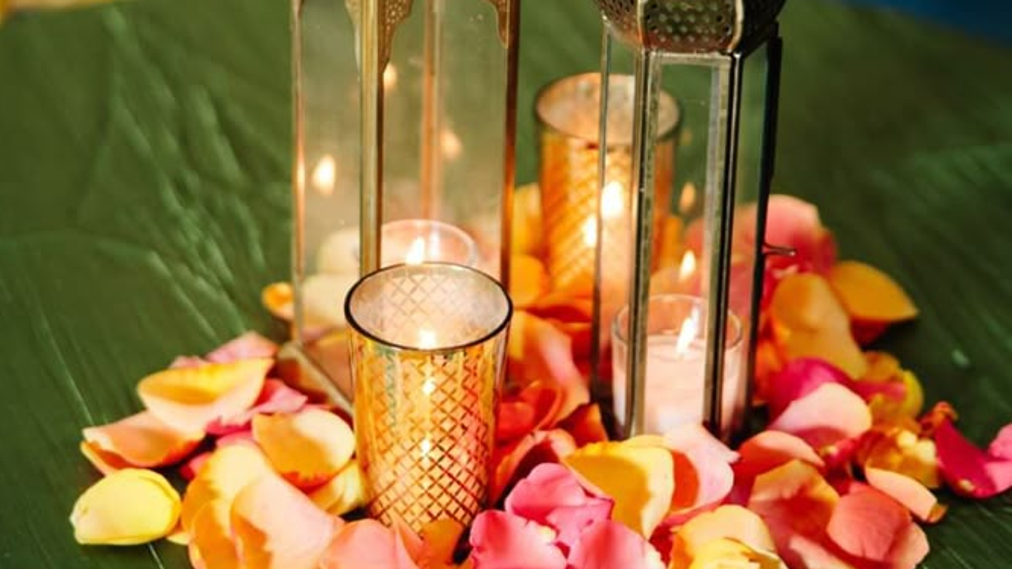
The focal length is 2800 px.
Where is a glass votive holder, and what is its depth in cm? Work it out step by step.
Pixel: (427, 387)
Opposite edges: (419, 528), (430, 263)
Apparent span = √((430 − 419)² + (528 − 263)²) = 265 px
Real span ≈ 11.4 cm
Distance from the camera = focal length × real span / apparent span = 2800 × 11.4 / 265 = 120.5 cm
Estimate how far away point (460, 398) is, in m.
1.19
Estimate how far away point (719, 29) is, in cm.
117.3
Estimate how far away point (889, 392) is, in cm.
130.0
